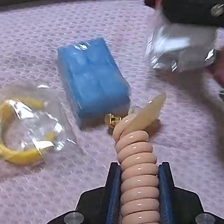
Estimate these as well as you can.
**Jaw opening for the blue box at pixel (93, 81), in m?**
From the image, the width of the blue box at pixel (93, 81) is estimated at 0.032 m.

